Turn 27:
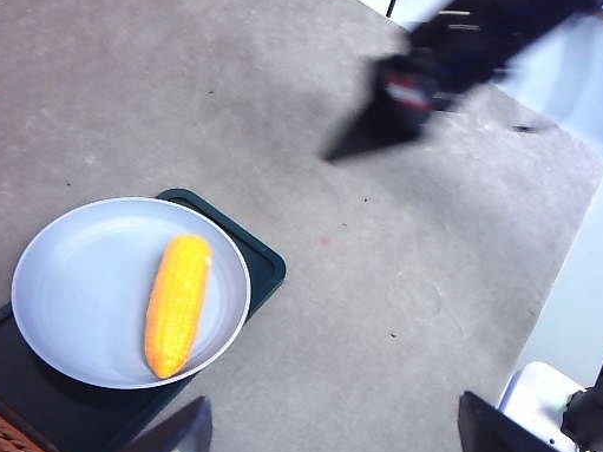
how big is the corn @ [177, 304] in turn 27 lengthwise 13.9 centimeters
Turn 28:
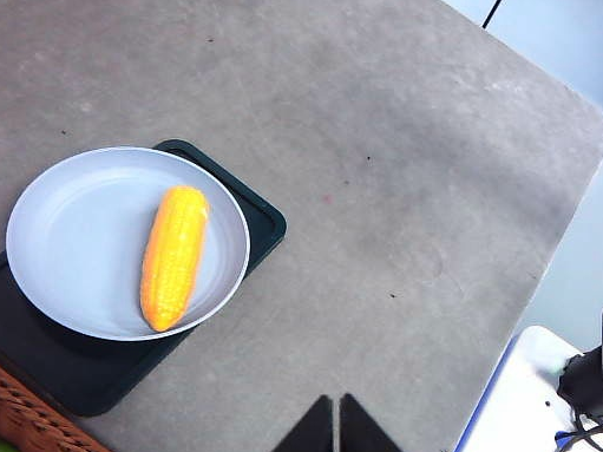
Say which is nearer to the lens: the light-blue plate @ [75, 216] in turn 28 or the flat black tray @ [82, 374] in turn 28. the flat black tray
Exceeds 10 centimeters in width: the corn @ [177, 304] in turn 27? no
